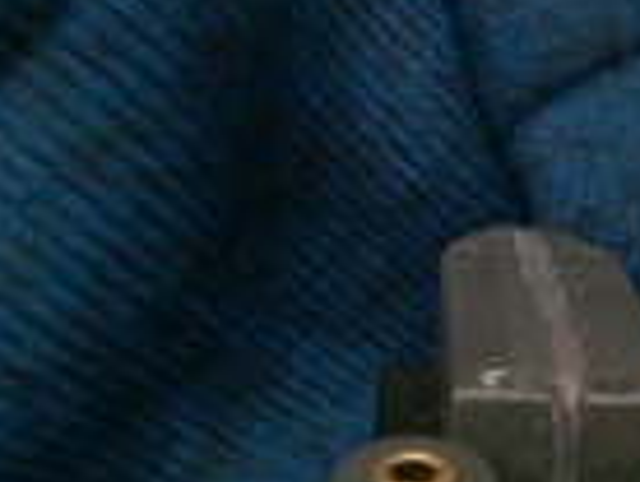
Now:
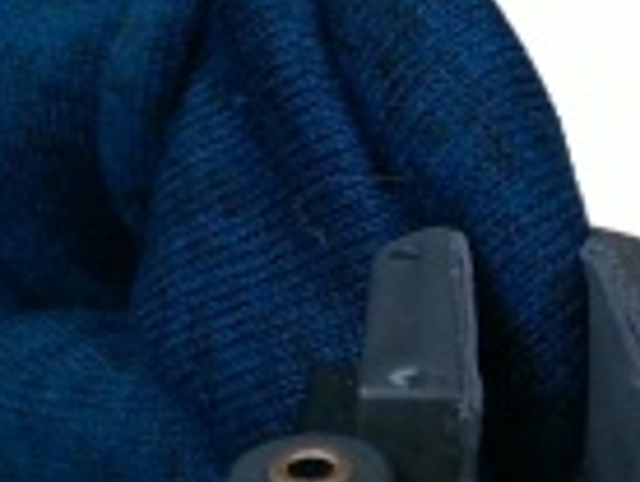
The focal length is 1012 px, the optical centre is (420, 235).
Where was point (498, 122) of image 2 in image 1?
moved
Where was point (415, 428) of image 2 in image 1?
on the gripper
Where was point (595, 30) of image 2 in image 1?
out of view
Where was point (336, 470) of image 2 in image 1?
on the gripper
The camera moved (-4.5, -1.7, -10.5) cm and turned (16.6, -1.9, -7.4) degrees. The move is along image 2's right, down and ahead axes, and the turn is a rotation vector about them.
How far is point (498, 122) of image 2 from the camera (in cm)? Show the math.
Same point in image 1: it moved, so can't triangulate
Depth ≈ 9.6 cm
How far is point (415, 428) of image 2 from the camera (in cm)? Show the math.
Same point in image 1: it moves with the camera, so can't triangulate
Depth ≈ 6.9 cm
